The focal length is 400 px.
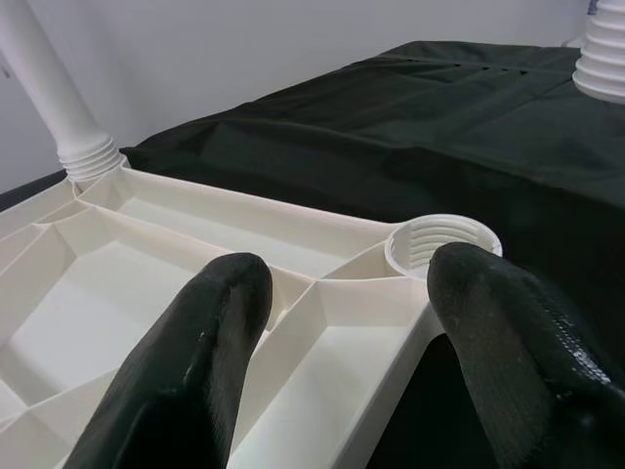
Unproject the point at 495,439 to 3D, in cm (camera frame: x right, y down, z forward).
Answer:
(3.2, 3.7, 7.2)

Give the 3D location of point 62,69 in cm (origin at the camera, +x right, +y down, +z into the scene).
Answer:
(-22.5, -14.6, 34.8)

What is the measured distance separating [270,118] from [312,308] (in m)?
0.418

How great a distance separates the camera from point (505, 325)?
0.223ft

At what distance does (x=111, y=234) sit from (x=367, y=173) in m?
0.237

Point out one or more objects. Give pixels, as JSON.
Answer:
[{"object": "socket", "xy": [441, 241]}]

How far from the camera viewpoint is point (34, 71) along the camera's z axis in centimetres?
33.3

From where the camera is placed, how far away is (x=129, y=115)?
48.7 cm

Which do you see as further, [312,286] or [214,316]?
[312,286]

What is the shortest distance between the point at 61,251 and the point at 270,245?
16.9cm

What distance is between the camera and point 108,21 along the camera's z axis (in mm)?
446

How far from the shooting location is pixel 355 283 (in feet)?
0.615

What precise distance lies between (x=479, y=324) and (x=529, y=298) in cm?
1.3

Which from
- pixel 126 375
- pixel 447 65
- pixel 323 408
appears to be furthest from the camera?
pixel 447 65

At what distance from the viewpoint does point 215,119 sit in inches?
22.35

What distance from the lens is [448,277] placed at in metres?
0.092

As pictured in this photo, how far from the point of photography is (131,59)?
47.1cm

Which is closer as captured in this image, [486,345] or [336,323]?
[486,345]
